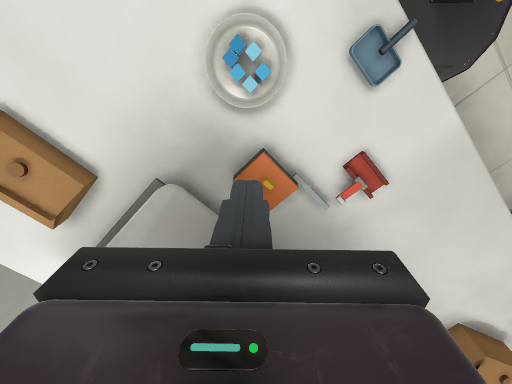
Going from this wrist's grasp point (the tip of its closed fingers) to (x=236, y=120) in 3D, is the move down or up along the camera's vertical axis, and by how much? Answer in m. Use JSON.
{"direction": "up", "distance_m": 0.155}

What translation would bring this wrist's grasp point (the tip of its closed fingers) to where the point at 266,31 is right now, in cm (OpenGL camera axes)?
(2.5, 28.5, -22.5)

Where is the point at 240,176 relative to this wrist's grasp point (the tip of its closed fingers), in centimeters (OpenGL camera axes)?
(-2.9, 3.5, -33.2)

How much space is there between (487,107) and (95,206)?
2039 millimetres

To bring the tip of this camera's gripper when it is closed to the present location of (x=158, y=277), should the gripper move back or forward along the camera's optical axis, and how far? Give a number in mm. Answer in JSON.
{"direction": "back", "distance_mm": 98}

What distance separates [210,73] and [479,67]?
1.627 m

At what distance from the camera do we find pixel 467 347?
0.761 m

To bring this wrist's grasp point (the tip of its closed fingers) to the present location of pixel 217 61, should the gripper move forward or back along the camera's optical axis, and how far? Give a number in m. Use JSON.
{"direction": "forward", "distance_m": 0.251}

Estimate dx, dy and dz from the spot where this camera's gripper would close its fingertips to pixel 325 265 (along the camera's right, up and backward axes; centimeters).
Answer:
(2.9, -2.4, 9.3)

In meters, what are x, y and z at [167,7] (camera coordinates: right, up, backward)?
(-0.156, 0.325, -0.385)

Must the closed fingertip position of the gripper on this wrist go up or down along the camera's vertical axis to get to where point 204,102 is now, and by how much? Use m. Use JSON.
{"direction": "up", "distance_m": 0.187}

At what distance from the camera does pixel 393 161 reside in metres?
0.517

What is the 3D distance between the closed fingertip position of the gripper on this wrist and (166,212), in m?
0.317

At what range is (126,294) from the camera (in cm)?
6.0

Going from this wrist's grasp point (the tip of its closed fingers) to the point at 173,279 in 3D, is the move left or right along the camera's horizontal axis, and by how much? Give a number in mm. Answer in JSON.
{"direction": "left", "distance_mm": 18}

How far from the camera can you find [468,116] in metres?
1.344

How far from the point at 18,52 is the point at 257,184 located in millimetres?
589

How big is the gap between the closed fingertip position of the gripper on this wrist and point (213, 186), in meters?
0.400

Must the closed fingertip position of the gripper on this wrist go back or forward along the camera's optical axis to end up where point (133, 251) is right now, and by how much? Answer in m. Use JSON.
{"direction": "back", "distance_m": 0.089}

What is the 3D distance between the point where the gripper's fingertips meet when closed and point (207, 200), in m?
0.425
